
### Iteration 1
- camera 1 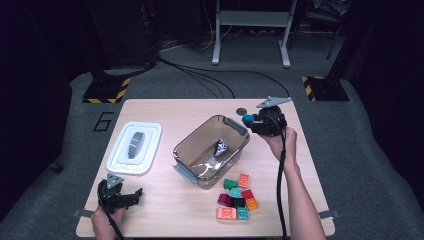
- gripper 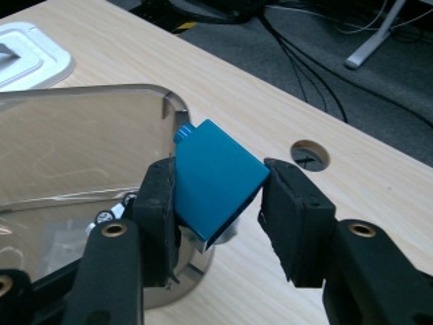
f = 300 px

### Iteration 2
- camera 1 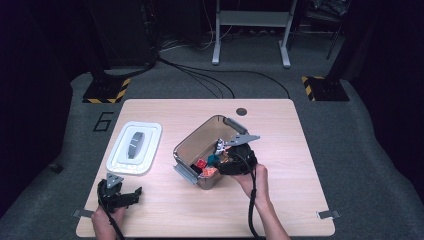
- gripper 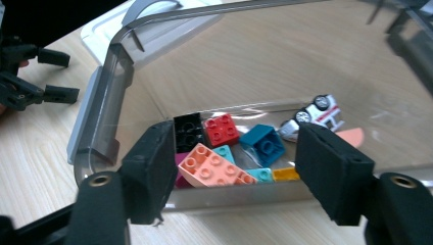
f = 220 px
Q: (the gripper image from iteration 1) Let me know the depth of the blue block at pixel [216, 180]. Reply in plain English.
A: Looks like 0.094m.
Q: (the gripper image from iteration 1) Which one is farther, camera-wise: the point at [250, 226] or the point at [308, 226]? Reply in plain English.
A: I think the point at [250, 226].
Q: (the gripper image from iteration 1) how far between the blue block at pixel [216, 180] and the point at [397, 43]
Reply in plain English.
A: Around 2.068m.
